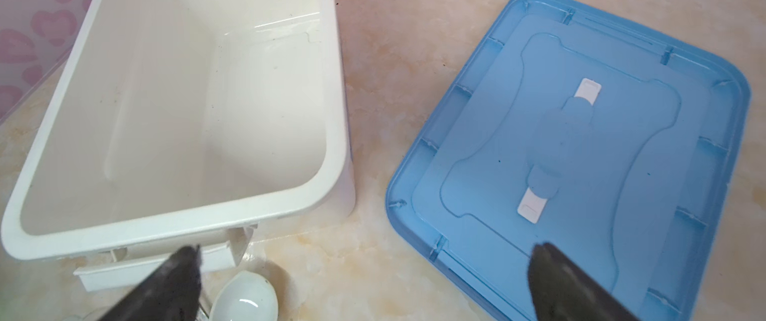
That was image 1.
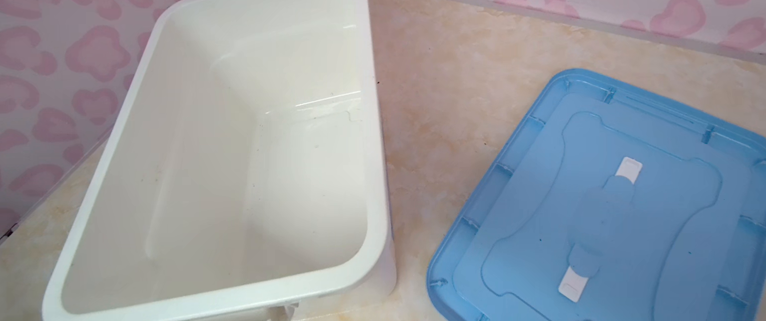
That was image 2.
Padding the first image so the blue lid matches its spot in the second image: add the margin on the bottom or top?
Top
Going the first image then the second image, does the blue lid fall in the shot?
Yes
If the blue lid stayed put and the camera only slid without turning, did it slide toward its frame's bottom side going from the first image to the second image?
No
